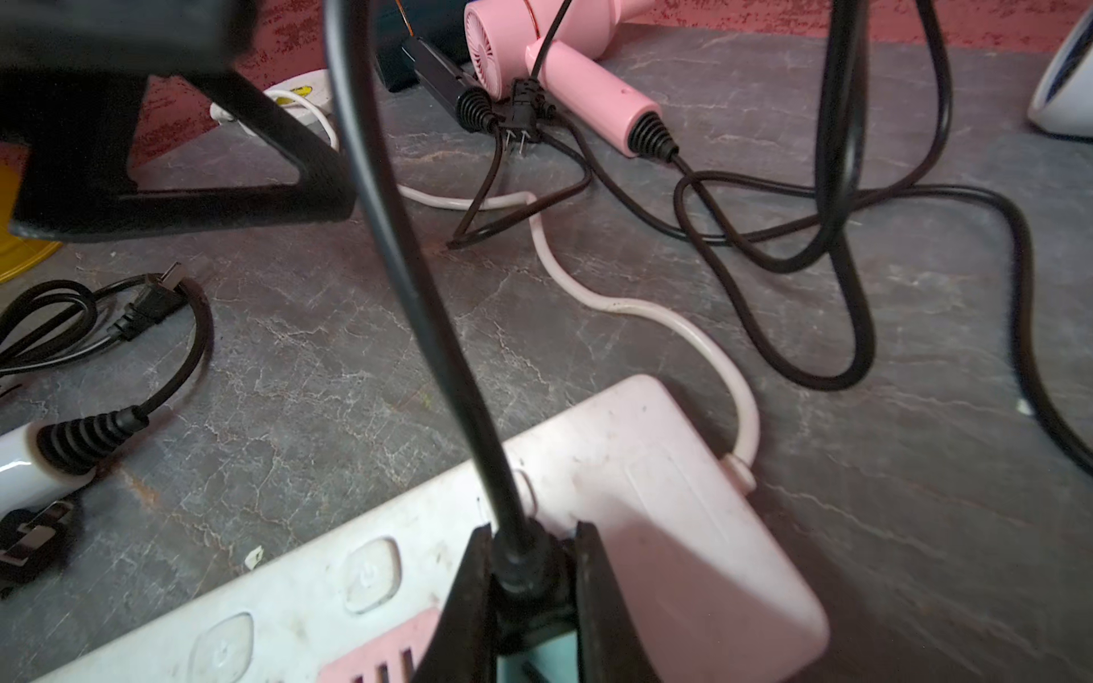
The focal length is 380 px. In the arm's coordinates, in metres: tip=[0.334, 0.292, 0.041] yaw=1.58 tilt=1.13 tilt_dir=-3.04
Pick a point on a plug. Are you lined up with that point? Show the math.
Plug: pixel (522, 559)
Going straight down, the gripper lands at: (542, 553)
Offset right in the picture ≈ 0.000 m
Offset up in the picture ≈ -0.005 m
Picture right, in the arm's axes = (cos(yaw), sin(yaw)) = (cos(1.58), sin(1.58)) = (-0.009, 1.000)
Picture up, in the arm's axes = (-sin(yaw), cos(yaw)) = (-1.000, -0.009)
Move = offset right × picture right + offset up × picture up = 0.000 × (-0.009, 1.000) + (-0.005) × (-1.000, -0.009) = (0.005, 0.000) m
Goal = tip + move = (0.334, 0.292) + (0.005, 0.000) = (0.339, 0.292) m
Length of the move = √(0.005² + 0.000²) = 0.005 m
Lined up (within 0.02 m)? 0.005 < 0.02, so yes
